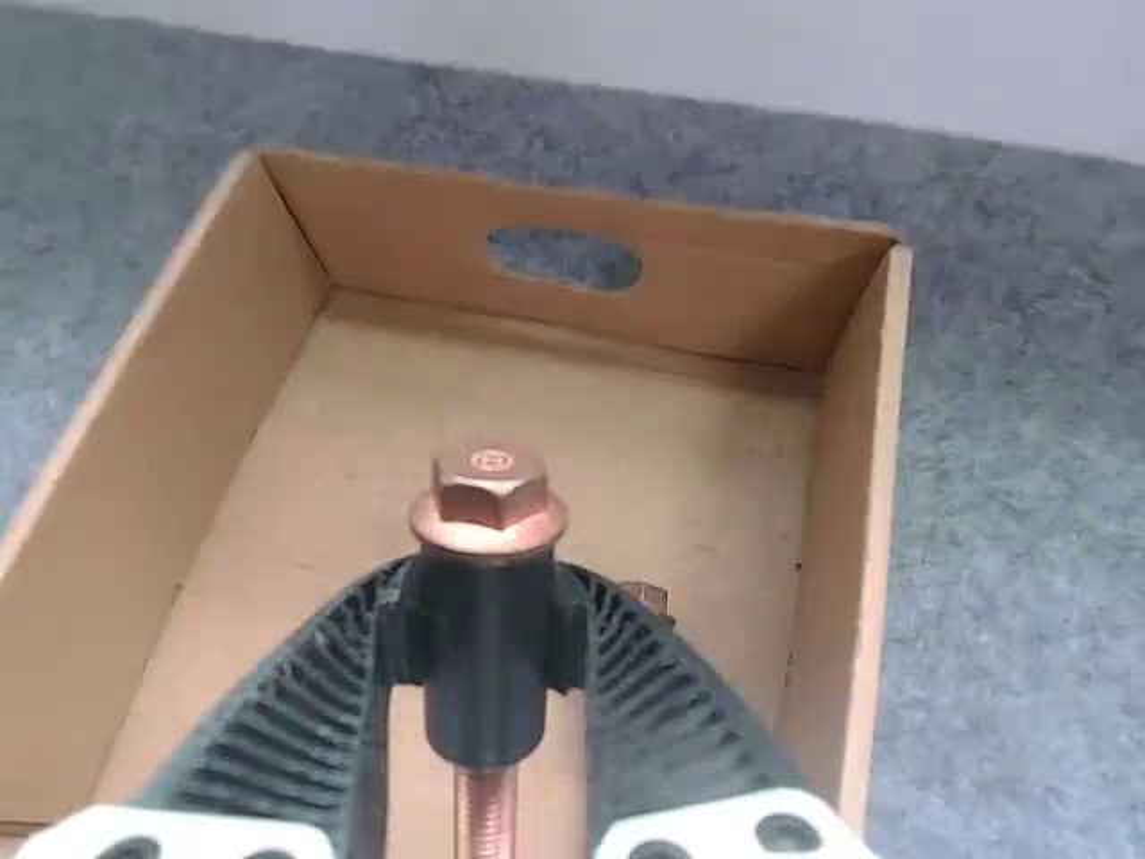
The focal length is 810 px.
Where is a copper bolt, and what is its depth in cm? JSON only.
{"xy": [491, 505], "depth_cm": 10.4}
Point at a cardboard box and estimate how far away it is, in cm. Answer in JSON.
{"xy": [328, 330], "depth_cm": 28.7}
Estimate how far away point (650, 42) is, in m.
0.310
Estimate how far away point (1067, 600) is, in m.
0.223
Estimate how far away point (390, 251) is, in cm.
26.8
